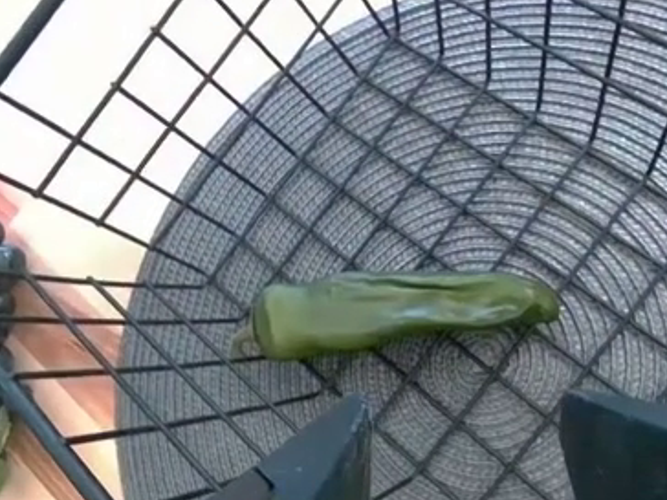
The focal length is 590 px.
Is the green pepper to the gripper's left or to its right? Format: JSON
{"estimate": "left"}
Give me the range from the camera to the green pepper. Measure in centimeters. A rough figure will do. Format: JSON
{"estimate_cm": 24}
